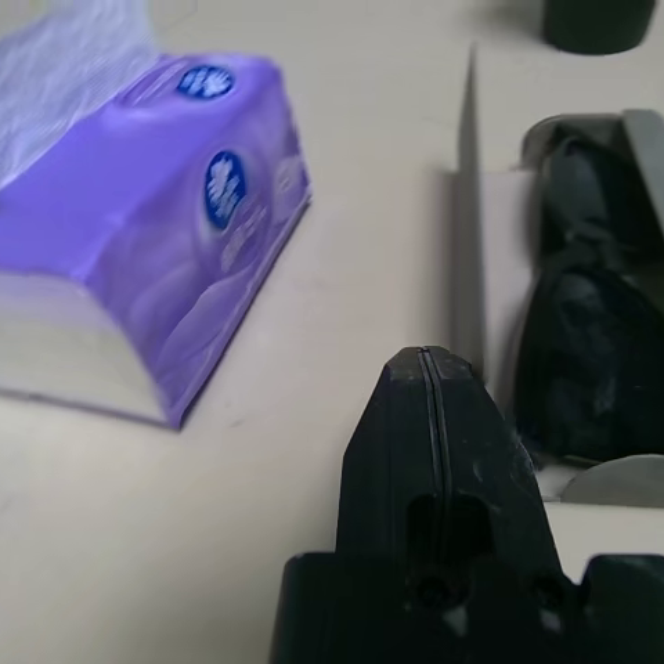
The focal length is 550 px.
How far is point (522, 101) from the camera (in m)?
0.279
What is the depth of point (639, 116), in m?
0.205
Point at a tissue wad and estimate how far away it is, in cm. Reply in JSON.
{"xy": [101, 282], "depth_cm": 12.8}
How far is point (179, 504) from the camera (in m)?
0.152
